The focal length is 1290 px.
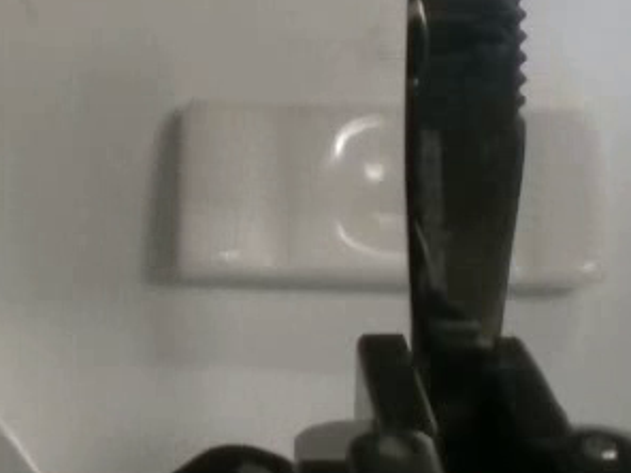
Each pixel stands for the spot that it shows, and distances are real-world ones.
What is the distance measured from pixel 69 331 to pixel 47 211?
0.029m

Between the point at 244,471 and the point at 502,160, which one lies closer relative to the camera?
the point at 244,471

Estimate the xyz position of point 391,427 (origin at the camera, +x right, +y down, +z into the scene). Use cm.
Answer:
(0.9, 2.2, 15.3)

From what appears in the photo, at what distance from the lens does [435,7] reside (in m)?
0.174

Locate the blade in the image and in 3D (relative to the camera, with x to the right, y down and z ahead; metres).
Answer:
(470, 113), at (0.021, -0.017, 0.177)

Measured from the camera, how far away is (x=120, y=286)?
0.992ft

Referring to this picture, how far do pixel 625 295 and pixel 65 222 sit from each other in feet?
0.446

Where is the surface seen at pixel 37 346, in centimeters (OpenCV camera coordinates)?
(-6.5, 2.6, 29.9)

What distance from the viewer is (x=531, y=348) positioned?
31.6 centimetres

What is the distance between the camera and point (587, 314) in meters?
0.318

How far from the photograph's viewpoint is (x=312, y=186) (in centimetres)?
29.9

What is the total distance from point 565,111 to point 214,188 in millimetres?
87

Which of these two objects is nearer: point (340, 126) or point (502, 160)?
point (502, 160)

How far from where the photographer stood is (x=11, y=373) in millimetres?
298

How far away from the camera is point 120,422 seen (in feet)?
0.987

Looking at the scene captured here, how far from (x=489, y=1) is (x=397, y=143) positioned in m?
0.129

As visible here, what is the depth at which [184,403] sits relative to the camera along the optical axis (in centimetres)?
30.3
